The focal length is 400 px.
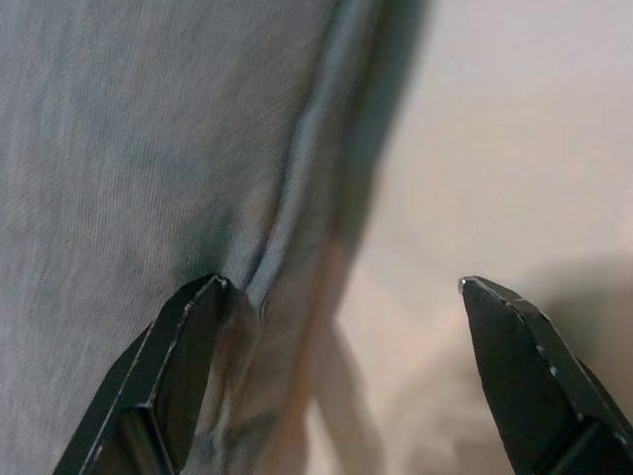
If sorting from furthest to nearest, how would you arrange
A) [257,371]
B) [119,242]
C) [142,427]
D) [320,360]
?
[320,360] → [257,371] → [119,242] → [142,427]

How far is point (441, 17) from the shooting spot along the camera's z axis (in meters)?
0.11

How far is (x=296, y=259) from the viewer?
0.362 ft

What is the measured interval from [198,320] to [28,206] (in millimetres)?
51

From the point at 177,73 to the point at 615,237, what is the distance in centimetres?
10.6

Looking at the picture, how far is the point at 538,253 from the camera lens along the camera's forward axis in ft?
0.34

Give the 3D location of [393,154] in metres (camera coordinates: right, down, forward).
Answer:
(0.021, -0.025, 0.122)

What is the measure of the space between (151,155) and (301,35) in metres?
0.04

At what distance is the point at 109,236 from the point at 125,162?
1.8 cm

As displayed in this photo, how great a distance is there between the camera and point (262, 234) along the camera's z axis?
0.10 m

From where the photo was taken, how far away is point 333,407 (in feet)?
0.47

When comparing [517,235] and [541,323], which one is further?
[517,235]

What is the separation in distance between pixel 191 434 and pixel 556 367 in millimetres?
72

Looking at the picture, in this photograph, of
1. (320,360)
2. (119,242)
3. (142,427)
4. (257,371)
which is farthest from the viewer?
(320,360)

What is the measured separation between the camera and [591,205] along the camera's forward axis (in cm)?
9.7

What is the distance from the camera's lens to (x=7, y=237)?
3.86 inches

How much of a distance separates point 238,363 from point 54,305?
49 millimetres

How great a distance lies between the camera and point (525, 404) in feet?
0.26

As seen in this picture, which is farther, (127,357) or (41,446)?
(41,446)

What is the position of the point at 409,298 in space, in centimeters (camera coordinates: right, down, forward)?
(2.8, 1.9, 12.8)

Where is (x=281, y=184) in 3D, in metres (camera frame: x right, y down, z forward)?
(-0.010, -0.013, 0.099)

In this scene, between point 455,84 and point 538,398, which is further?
point 455,84

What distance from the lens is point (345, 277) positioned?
13.0cm
